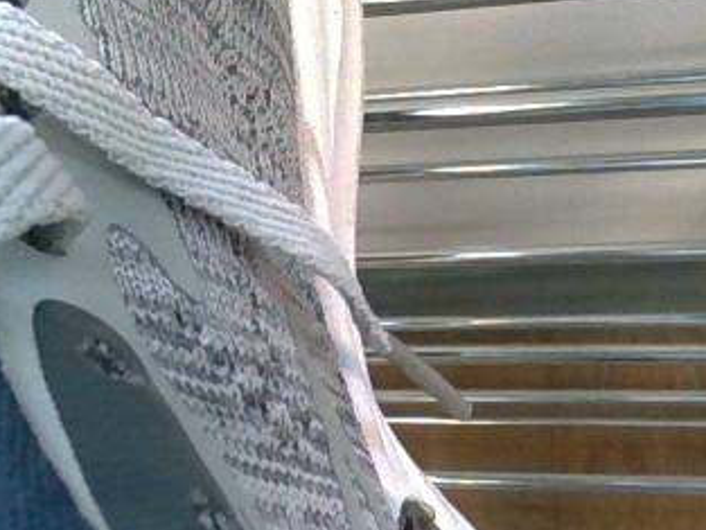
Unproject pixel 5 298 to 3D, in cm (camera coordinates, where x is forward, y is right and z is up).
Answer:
(6.1, -2.4, -0.2)

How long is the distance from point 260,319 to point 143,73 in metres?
0.028

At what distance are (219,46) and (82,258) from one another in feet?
0.153

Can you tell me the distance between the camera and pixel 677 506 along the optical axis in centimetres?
67.3

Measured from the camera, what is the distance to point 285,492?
2.95 inches

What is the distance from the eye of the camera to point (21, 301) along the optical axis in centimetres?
6.2

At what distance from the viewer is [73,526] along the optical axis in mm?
56

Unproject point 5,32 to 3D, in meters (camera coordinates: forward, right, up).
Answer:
(0.068, -0.027, 0.018)

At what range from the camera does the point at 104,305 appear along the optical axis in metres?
0.067

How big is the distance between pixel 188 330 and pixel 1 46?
26 mm

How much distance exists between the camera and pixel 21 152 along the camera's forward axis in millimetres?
63

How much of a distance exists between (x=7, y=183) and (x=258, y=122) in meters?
0.052

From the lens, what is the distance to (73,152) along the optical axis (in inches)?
2.81

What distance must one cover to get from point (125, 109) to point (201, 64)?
2.8 cm

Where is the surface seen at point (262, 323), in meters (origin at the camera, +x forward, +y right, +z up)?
(0.082, -0.008, -0.005)

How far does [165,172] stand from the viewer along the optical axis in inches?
3.01

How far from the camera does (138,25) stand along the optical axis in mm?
92
